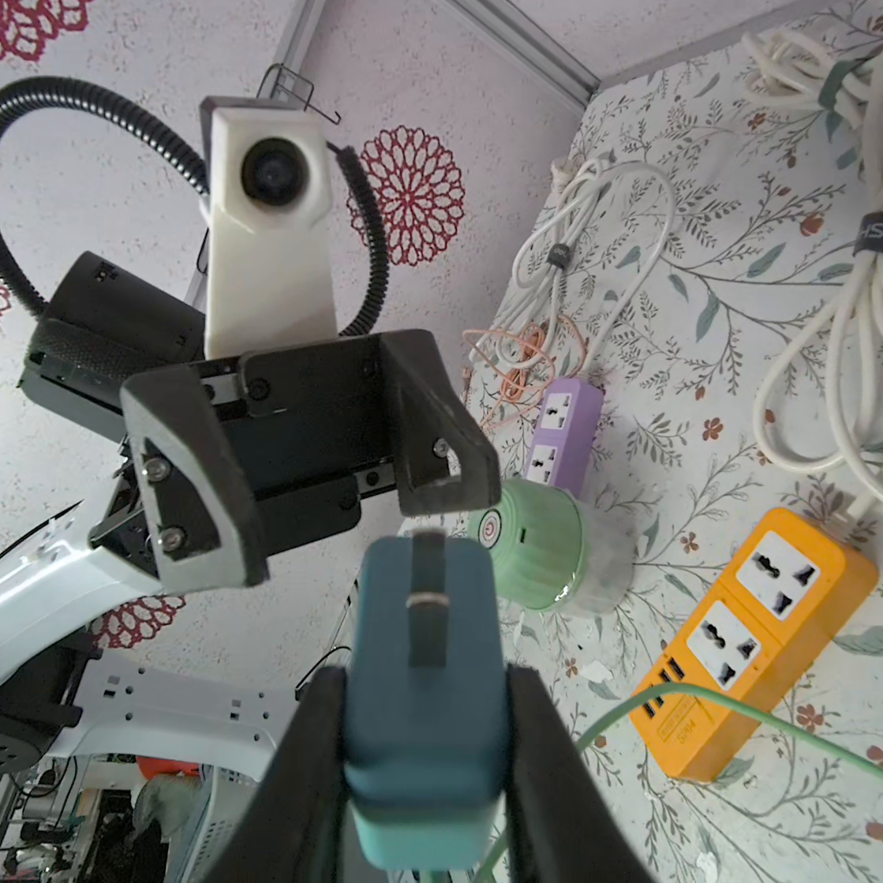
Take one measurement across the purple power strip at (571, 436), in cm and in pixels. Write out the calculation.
Real span: about 5.5 cm
Edges: (535, 426), (592, 442)
Span in pixels = sqrt((592 - 535)^2 + (442 - 426)^2) = 59 px
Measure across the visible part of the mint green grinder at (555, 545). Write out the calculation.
Real span: about 8.1 cm
Edges: (525, 606), (577, 502)
Span in pixels = sqrt((577 - 525)^2 + (606 - 502)^2) = 116 px
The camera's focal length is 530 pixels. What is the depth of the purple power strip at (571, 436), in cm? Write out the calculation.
Depth = focal length * real span / span in pixels = 530 * 5.5 / 59 = 49.4 cm
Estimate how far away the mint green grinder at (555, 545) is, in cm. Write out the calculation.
Depth = focal length * real span / span in pixels = 530 * 8.1 / 116 = 37.0 cm
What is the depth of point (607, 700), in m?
0.397
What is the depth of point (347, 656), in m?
0.831
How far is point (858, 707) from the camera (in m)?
0.270
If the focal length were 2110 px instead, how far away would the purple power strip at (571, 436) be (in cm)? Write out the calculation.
Depth = focal length * real span / span in pixels = 2110 * 5.5 / 59 = 196.7 cm
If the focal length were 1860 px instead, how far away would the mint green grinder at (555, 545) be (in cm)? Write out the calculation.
Depth = focal length * real span / span in pixels = 1860 * 8.1 / 116 = 129.9 cm
